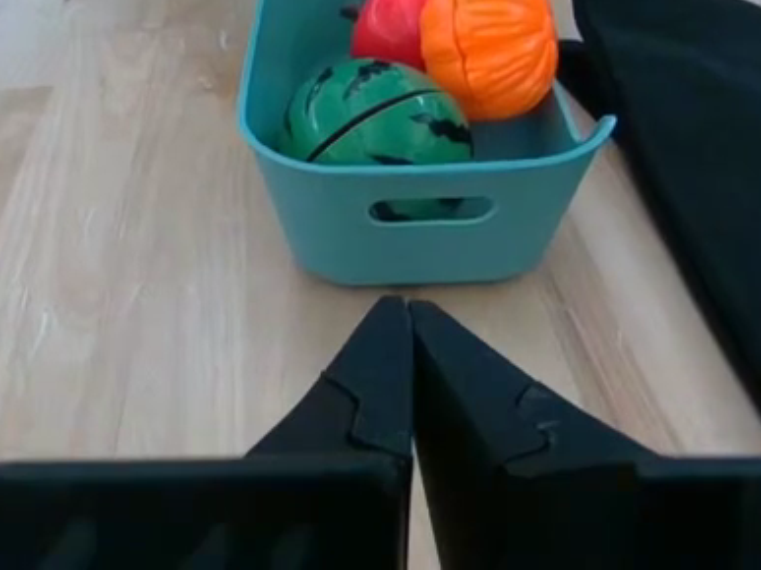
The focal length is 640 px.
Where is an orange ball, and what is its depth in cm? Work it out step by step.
Pixel: (488, 22)
Edges: (421, 39), (555, 39)
Size in pixels = 555 − 421 = 134 px
True size ≈ 4.2 cm
Distance from the camera = focal length × true size / size in pixels = 640 × 4.2 / 134 = 20.1 cm
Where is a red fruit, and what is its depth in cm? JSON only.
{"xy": [386, 28], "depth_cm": 23.0}
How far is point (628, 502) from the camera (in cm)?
3.8
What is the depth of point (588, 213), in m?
0.23
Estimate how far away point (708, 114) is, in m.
0.24
